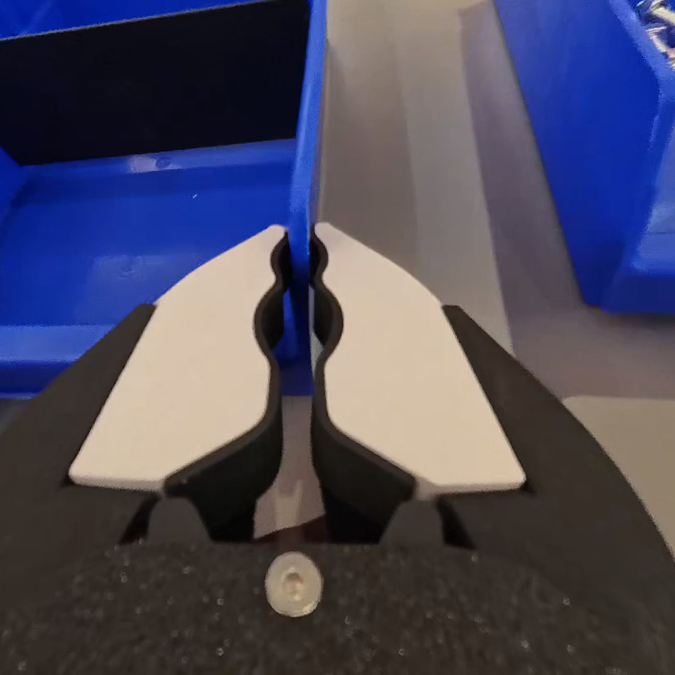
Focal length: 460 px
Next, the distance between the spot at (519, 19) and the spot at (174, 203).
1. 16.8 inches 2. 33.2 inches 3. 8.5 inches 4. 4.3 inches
3
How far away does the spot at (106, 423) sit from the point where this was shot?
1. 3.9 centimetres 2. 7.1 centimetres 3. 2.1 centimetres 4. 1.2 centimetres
2
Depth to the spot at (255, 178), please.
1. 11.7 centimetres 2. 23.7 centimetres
2
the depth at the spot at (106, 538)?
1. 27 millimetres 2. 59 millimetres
2
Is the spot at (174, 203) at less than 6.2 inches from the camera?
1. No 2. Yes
1
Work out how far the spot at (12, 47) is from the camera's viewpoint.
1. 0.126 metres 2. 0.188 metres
2
